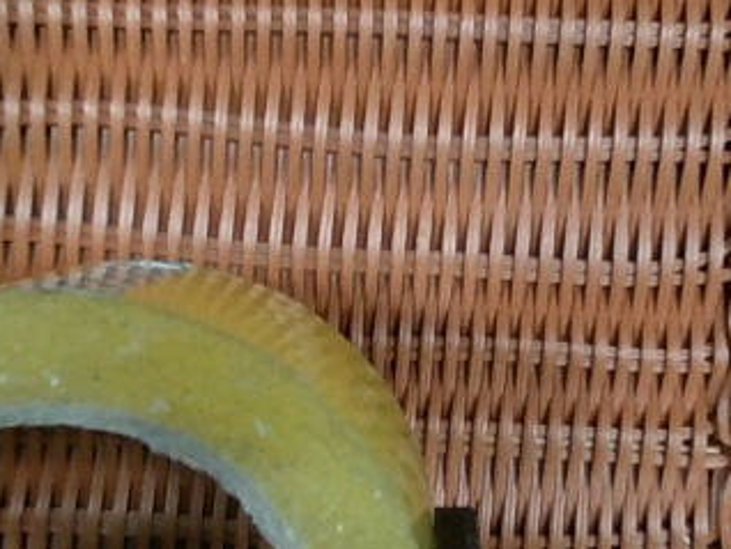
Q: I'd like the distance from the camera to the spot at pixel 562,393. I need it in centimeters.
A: Depth: 19.1 centimeters.
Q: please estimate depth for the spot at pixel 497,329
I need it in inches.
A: Roughly 7.5 inches.
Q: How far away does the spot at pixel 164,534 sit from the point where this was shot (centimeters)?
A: Looks like 19.7 centimeters.
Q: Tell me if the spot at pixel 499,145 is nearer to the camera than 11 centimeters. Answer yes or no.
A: no
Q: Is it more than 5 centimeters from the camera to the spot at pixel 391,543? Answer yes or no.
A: yes
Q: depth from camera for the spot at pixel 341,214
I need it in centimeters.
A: Approximately 19.3 centimeters.
